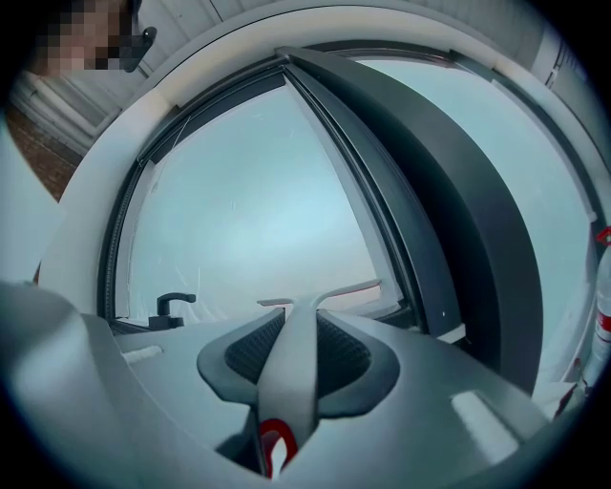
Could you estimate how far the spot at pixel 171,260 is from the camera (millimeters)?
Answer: 265 mm.
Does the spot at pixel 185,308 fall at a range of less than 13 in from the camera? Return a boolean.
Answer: True
